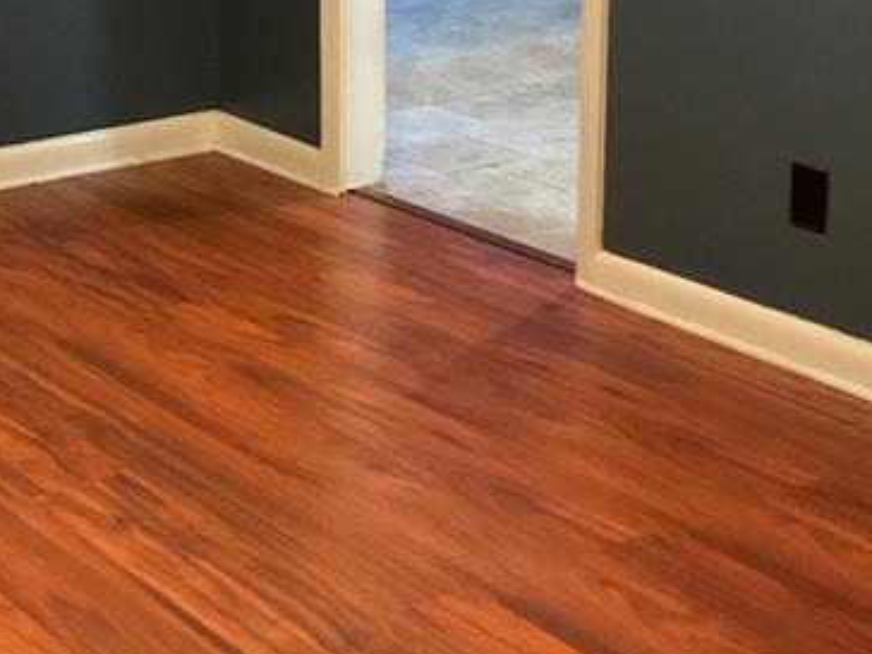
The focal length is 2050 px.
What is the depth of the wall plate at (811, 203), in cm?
370.8
